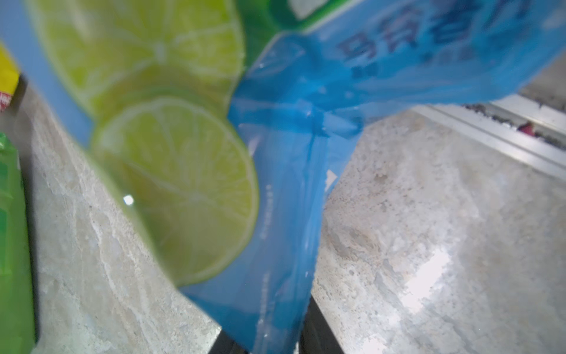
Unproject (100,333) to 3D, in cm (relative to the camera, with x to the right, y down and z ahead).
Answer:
(-15.2, 11.9, 17.3)

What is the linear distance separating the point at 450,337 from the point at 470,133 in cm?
9.8

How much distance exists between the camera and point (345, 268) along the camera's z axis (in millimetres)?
116

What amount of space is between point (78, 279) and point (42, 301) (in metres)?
0.060

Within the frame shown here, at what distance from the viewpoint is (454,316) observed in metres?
0.102

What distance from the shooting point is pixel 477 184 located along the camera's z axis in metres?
0.098

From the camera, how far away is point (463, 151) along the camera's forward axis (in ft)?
0.327

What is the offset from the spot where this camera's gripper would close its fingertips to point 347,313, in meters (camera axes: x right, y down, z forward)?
(0.042, 0.019, 0.021)

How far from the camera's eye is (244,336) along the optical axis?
59mm

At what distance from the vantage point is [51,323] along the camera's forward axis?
191 millimetres

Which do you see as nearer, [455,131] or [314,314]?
[314,314]

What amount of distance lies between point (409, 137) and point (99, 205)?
0.232m

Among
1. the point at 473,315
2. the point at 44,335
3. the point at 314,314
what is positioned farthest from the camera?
the point at 44,335

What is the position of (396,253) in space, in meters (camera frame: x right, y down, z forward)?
(0.067, 0.034, 0.108)

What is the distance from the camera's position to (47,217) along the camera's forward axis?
0.613 feet

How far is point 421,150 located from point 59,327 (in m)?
0.328

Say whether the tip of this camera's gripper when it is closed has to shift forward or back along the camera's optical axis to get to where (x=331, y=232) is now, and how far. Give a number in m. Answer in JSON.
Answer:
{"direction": "forward", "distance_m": 0.022}

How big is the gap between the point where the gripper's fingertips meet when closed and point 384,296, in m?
0.063

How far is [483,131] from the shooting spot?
0.097 meters

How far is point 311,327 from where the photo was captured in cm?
7.2

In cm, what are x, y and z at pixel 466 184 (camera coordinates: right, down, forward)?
(9.6, -0.1, 10.0)

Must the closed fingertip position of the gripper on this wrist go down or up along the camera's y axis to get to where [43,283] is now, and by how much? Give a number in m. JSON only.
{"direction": "down", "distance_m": 0.037}

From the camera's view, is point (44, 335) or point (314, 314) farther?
point (44, 335)

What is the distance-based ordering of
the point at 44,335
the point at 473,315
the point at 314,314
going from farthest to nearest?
the point at 44,335 → the point at 473,315 → the point at 314,314

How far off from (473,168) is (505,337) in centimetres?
7.8

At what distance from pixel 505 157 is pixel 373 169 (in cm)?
5.8

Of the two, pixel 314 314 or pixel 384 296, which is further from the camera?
pixel 384 296
